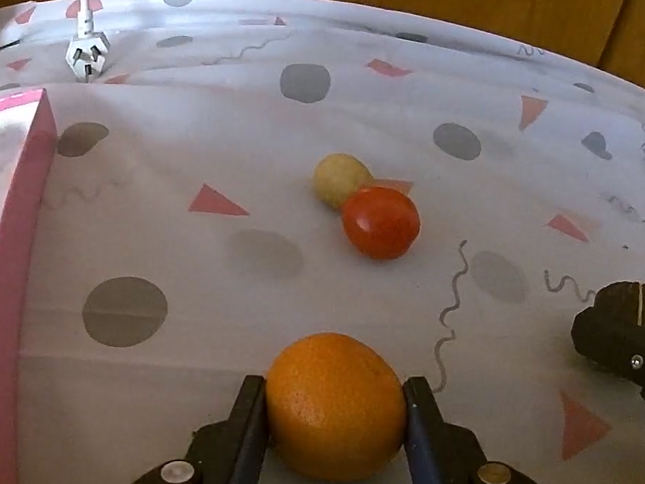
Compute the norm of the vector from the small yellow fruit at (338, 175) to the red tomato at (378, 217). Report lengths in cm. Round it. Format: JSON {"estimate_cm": 3}
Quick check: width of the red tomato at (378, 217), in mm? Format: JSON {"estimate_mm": 30}
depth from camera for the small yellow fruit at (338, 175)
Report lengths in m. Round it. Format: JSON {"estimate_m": 0.18}
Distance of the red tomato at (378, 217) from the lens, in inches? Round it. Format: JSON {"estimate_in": 7}
